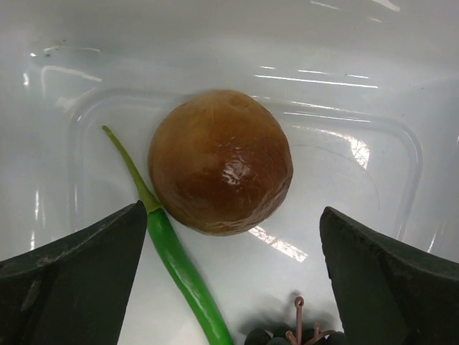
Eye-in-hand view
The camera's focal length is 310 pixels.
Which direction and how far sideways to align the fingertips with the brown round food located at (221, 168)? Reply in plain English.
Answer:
For the brown round food located at (221, 168): 0.4 centimeters to the left.
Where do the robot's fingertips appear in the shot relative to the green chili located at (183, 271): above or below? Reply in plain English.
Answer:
In the shot, the robot's fingertips are above the green chili located at (183, 271).
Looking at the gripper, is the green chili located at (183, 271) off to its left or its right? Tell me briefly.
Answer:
Going by the photo, left.
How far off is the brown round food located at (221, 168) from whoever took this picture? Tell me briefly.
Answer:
Close to 14.0 centimeters.
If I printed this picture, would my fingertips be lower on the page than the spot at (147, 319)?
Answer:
No.
